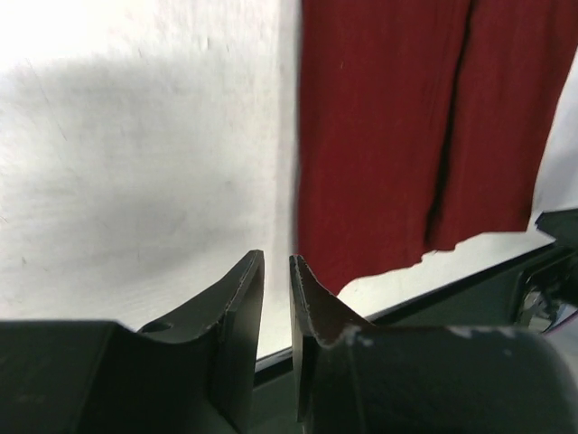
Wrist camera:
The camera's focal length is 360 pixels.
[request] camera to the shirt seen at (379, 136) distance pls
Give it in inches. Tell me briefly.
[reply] The estimated depth of the shirt seen at (379, 136) from the camera is 8 inches.
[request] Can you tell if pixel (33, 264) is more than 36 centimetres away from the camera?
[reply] No
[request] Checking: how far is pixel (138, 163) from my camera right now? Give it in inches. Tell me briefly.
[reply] From the viewpoint of this photo, pixel (138, 163) is 6 inches away.
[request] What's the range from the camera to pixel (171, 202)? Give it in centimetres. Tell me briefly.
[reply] The depth of pixel (171, 202) is 16 centimetres.
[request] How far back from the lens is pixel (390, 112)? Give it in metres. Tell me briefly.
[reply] The depth of pixel (390, 112) is 0.20 metres.
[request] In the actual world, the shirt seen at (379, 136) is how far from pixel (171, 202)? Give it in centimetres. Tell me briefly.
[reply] Pixel (171, 202) lies at a distance from the shirt seen at (379, 136) of about 12 centimetres.
